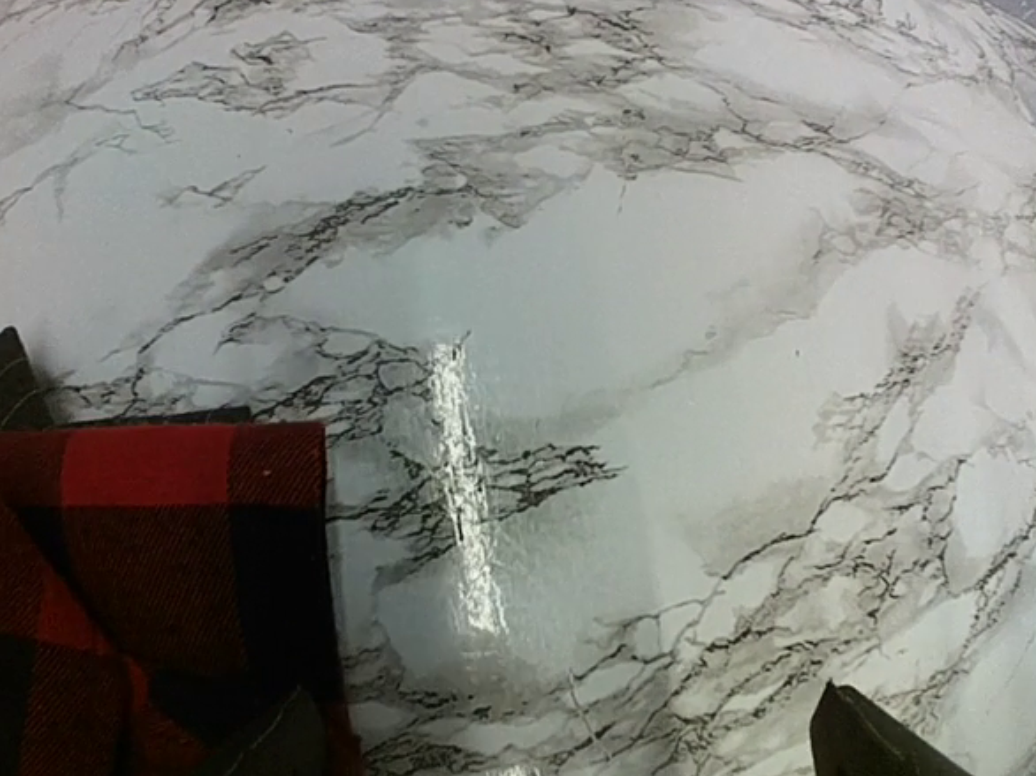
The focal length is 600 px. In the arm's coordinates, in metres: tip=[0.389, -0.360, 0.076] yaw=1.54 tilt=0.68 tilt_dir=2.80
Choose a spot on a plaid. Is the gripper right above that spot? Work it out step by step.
Plaid: at (159, 587)
Going straight down, the gripper lands at: (513, 668)
Gap right in the image ≈ -0.077 m
Gap up in the image ≈ 0.023 m
Image right, in the arm's axes = (cos(yaw), sin(yaw)) = (cos(1.54), sin(1.54)) = (0.031, 1.000)
Image up, in the arm's axes = (-sin(yaw), cos(yaw)) = (-1.000, 0.031)
Move = gap right × image right + gap up × image up = -0.077 × (0.031, 1.000) + 0.023 × (-1.000, 0.031) = (-0.025, -0.076) m
Goal = tip + move = (0.389, -0.360) + (-0.025, -0.076) = (0.364, -0.436) m
Length of the move = √((-0.025)² + (-0.076)²) = 0.080 m
Lined up (within 0.02 m)? 0.080 ≥ 0.02, so no
